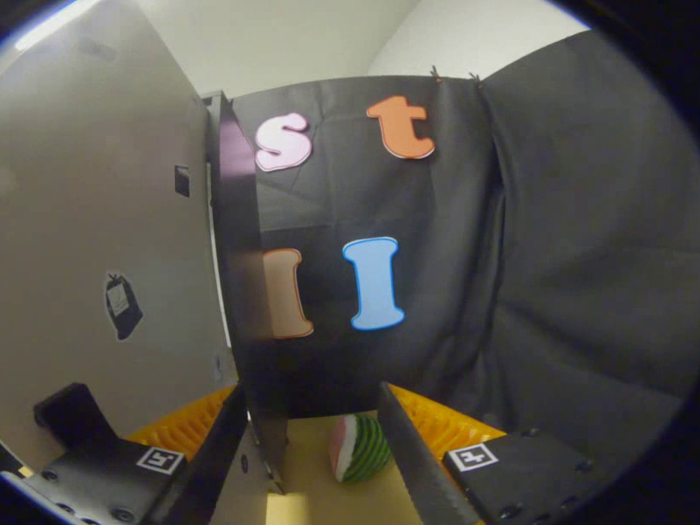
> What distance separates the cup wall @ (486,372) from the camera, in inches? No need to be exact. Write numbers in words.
Not in view.
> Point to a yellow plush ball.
Not in the image.
